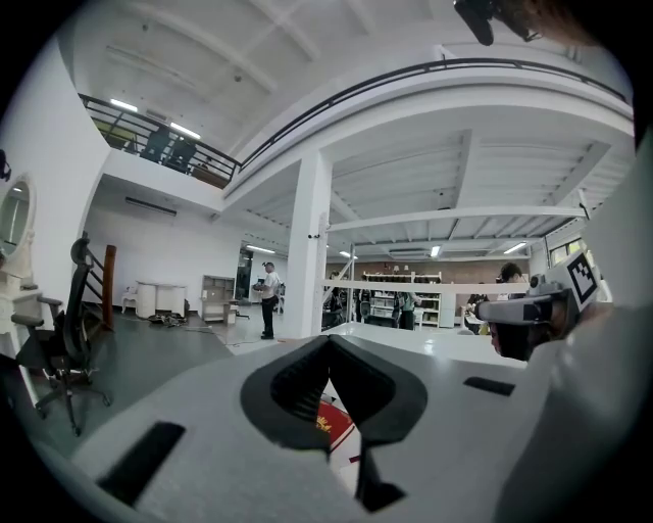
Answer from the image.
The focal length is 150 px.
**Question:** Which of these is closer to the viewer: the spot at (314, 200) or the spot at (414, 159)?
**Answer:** The spot at (314, 200).

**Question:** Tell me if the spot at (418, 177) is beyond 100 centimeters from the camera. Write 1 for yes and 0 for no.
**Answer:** 1

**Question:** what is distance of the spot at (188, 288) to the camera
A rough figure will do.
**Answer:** 302 centimeters.

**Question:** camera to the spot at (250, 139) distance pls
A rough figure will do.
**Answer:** 349 centimeters.

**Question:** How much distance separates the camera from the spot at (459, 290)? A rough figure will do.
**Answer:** 65 centimeters.

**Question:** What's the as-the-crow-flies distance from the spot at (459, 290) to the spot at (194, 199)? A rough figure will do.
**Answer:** 378 centimeters.

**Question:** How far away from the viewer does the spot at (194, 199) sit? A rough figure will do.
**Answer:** 225 centimeters.

